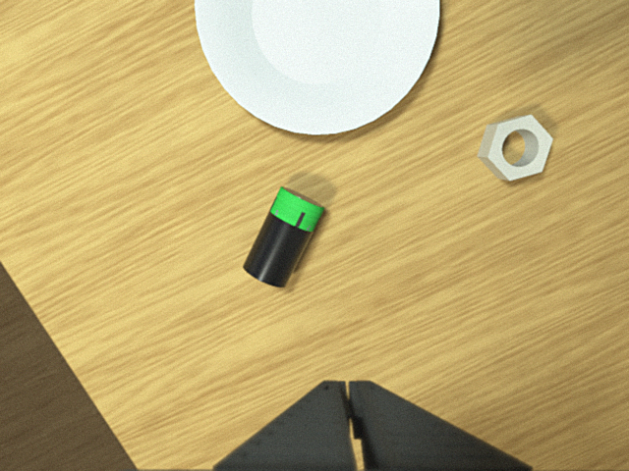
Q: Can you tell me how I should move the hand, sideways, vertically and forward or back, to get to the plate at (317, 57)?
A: left 0.4 centimeters, up 11.9 centimeters, forward 22.6 centimeters
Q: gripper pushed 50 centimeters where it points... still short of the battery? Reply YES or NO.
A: NO
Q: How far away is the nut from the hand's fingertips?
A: 27.0 centimeters
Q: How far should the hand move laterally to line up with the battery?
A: left 2.7 centimeters
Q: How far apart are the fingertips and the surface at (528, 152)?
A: 27.3 centimeters
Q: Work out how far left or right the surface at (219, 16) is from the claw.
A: left 6.6 centimeters
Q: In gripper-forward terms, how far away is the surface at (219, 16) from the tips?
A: 21.3 centimeters
